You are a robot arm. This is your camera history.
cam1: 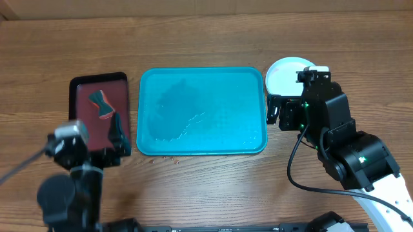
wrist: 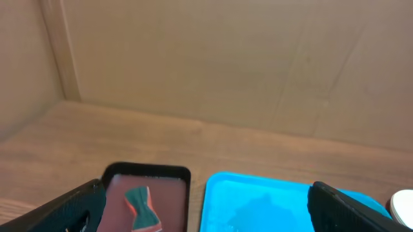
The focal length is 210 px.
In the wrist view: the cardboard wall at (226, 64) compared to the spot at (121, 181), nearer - the spot at (121, 181)
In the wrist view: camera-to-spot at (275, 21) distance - 54.7 centimeters
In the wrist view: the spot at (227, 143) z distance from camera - 63.6 centimeters
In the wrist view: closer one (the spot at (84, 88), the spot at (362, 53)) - the spot at (362, 53)
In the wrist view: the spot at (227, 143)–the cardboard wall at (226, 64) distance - 23.5 centimeters
